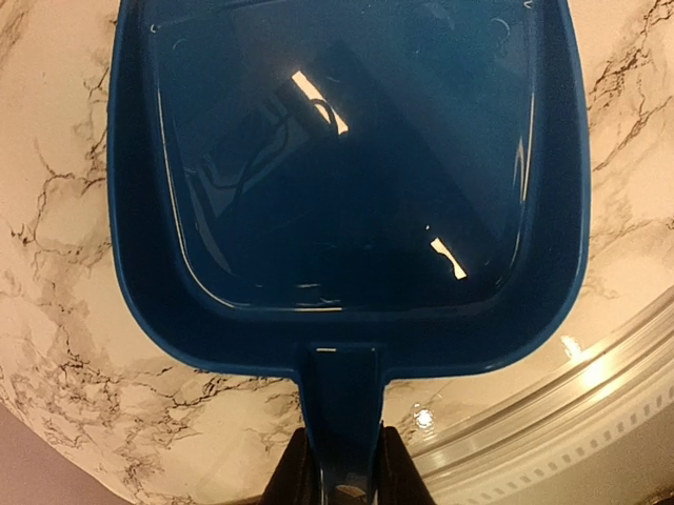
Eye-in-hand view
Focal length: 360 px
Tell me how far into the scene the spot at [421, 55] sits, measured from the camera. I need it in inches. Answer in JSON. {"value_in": 3.2}
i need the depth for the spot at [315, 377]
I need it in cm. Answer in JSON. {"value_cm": 7.9}
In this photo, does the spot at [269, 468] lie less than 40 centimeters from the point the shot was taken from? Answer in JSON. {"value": true}
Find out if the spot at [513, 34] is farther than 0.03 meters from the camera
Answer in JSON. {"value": true}
